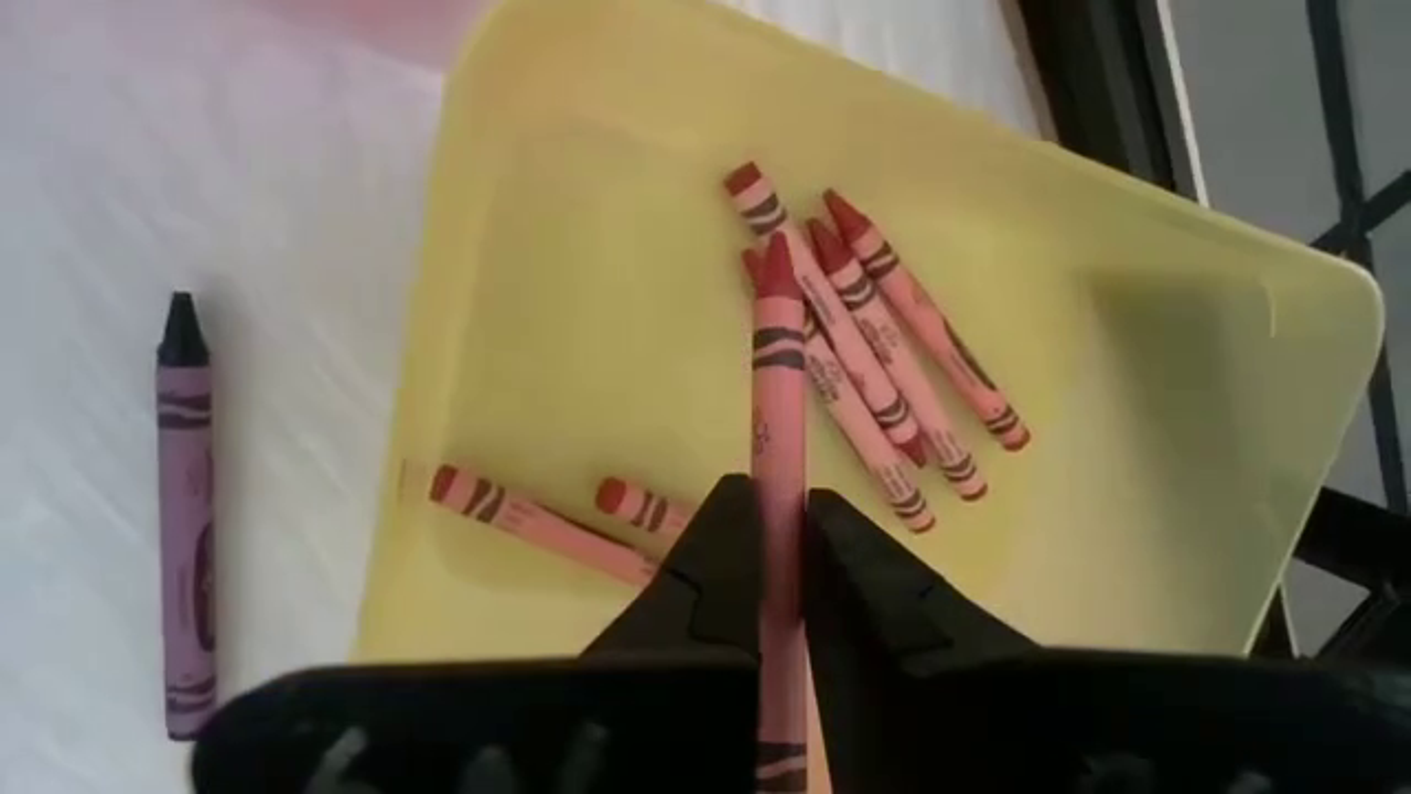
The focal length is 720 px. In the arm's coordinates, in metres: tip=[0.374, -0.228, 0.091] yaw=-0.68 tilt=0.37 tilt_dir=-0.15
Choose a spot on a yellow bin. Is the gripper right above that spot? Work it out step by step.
Yellow bin: pixel (596, 287)
Going straight down, the gripper lands at: (670, 433)
Gap right in the picture ≈ -0.017 m
Gap up in the picture ≈ 0.034 m
Picture right, in the arm's axes = (cos(yaw), sin(yaw)) = (cos(-0.68), sin(-0.68)) = (0.778, -0.629)
Picture up, in the arm's axes = (-sin(yaw), cos(yaw)) = (0.629, 0.778)
Move = gap right × picture right + gap up × picture up = -0.017 × (0.778, -0.629) + 0.034 × (0.629, 0.778) = (0.008, 0.037) m
Target = tip + move = (0.374, -0.228) + (0.008, 0.037) = (0.382, -0.191) m
Distance to move = √(0.008² + 0.037²) = 0.038 m
Lined up (within 0.02 m)? 0.038 ≥ 0.02, so no
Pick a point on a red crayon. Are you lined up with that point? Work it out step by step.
Red crayon: pixel (770, 378)
Going straight down, the gripper lands at: (670, 433)
Gap right in the picture ≈ -0.001 m
Gap up in the picture ≈ 0.022 m
Picture right, in the arm's axes = (cos(yaw), sin(yaw)) = (cos(-0.68), sin(-0.68)) = (0.778, -0.629)
Picture up, in the arm's axes = (-sin(yaw), cos(yaw)) = (0.629, 0.778)
Move = gap right × picture right + gap up × picture up = -0.001 × (0.778, -0.629) + 0.022 × (0.629, 0.778) = (0.013, 0.018) m
Target = tip + move = (0.374, -0.228) + (0.013, 0.018) = (0.387, -0.210) m
Distance to move = √(0.013² + 0.018²) = 0.022 m
Lined up (within 0.02 m)? 0.022 ≥ 0.02, so no
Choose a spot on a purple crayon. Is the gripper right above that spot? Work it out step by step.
Purple crayon: pixel (186, 519)
Going straight down, the gripper lands at: (670, 433)
Gap right in the picture ≈ -0.095 m
Gap up in the picture ≈ -0.007 m
Picture right, in the arm's axes = (cos(yaw), sin(yaw)) = (cos(-0.68), sin(-0.68)) = (0.778, -0.629)
Picture up, in the arm's axes = (-sin(yaw), cos(yaw)) = (0.629, 0.778)
Move = gap right × picture right + gap up × picture up = -0.095 × (0.778, -0.629) + (-0.007) × (0.629, 0.778) = (-0.078, 0.054) m
Target = tip + move = (0.374, -0.228) + (-0.078, 0.054) = (0.296, -0.174) m
Distance to move = √((-0.078)² + 0.054²) = 0.095 m
Lined up (within 0.02 m)? 0.095 ≥ 0.02, so no
